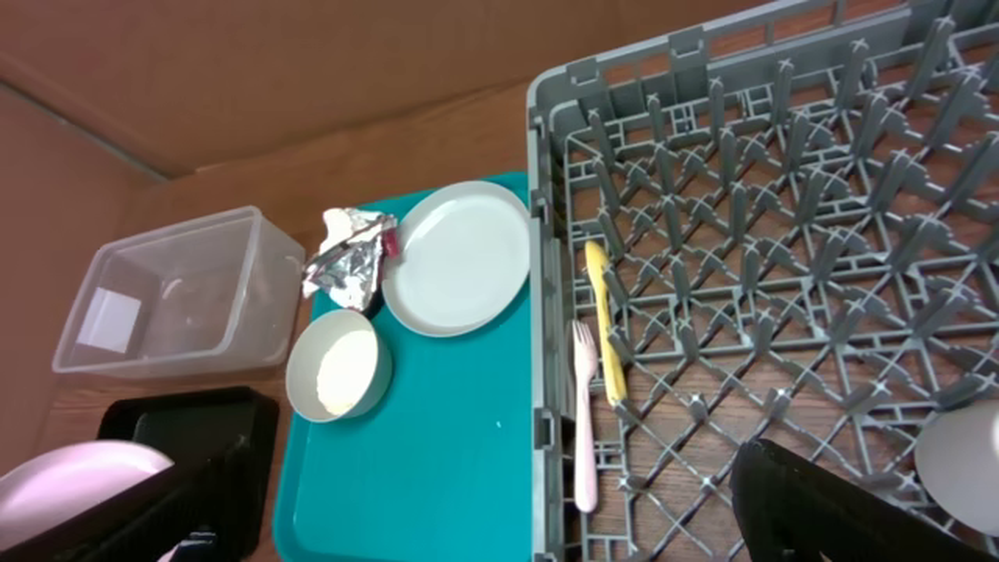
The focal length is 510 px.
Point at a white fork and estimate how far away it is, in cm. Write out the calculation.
Pixel: (584, 348)
Opposite edges: (583, 323), (588, 510)
Apparent size = √((588 - 583)² + (510 - 323)²) = 187 px
True size ≈ 15.4 cm
Distance = focal length × true size / apparent size = 510 × 15.4 / 187 = 42.0 cm
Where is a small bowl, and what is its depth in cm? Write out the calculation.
Pixel: (341, 325)
Opposite edges: (288, 401), (379, 340)
Apparent size = √((379 - 288)² + (401 - 340)²) = 110 px
True size ≈ 11.3 cm
Distance = focal length × true size / apparent size = 510 × 11.3 / 110 = 52.4 cm
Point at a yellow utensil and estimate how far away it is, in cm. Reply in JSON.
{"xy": [598, 259], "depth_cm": 46.4}
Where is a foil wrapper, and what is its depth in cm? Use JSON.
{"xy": [345, 266], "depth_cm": 58.8}
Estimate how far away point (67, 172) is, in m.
0.859
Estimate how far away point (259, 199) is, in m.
0.779
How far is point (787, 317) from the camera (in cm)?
40.5
